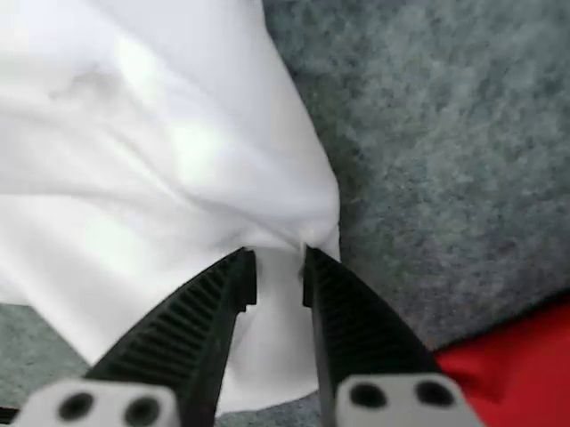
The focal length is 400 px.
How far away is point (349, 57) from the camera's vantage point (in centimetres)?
9.2

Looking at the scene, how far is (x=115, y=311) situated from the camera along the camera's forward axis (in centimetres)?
14.3

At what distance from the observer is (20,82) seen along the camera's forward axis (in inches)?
4.22

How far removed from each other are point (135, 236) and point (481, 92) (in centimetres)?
10.6

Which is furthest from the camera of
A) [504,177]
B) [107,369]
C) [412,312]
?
[412,312]

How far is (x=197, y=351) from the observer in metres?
0.088

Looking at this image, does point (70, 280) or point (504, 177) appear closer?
point (504, 177)

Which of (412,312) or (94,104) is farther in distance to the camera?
(412,312)

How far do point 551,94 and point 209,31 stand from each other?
7.9cm

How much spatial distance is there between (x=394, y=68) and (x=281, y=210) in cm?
4.7

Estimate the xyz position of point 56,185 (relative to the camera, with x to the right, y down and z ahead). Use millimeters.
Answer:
(-68, -7, 124)

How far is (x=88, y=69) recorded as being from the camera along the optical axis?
0.103 metres

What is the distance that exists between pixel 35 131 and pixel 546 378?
167 millimetres

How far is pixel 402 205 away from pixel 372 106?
31 mm

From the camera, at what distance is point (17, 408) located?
21.1 centimetres

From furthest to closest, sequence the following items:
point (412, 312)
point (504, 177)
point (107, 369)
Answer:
1. point (412, 312)
2. point (504, 177)
3. point (107, 369)

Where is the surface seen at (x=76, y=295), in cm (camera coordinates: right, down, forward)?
(-7.1, 3.0, 14.1)

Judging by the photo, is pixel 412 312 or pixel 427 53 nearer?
pixel 427 53

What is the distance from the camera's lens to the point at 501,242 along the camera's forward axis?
0.380 feet

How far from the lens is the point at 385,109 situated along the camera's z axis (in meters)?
0.098

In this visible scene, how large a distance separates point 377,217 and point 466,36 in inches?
1.98

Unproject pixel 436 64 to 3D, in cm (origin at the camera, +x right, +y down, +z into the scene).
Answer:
(3.5, -3.2, 9.1)

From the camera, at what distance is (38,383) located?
0.636 ft
